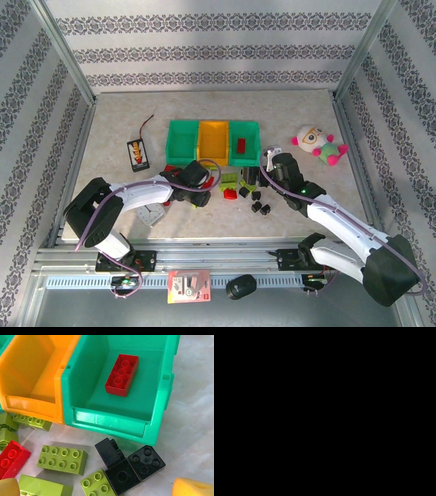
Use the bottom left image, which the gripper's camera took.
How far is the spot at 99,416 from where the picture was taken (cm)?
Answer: 20.8 centimeters.
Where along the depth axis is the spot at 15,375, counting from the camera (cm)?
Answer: 26.9 centimeters.
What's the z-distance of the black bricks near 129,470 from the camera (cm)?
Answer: 19.6 centimeters.
